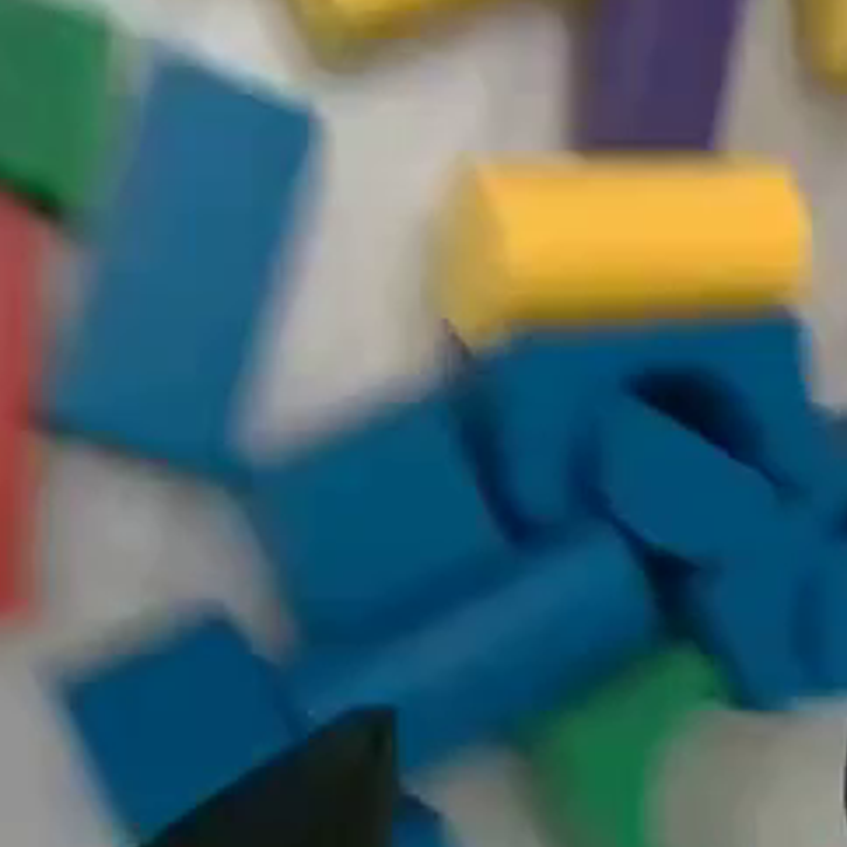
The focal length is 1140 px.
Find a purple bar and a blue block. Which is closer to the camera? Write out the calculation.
Purple bar: pixel (642, 29), depth ≈ 19.4 cm
Blue block: pixel (190, 229), depth ≈ 17.3 cm
Compare the depths: 17.3 < 19.4
Closer: blue block
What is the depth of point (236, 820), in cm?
8.0
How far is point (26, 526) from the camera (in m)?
0.165
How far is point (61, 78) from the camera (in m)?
0.164
